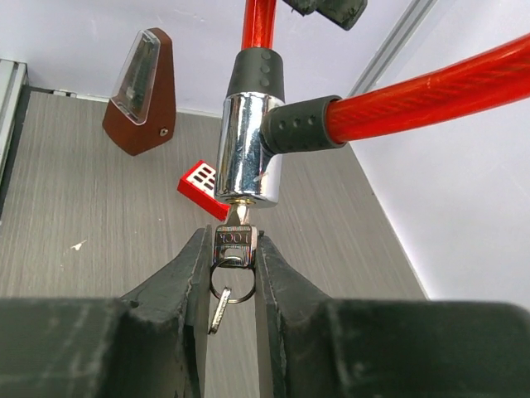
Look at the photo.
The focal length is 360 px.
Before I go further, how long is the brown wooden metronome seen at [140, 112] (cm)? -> 20.8cm.
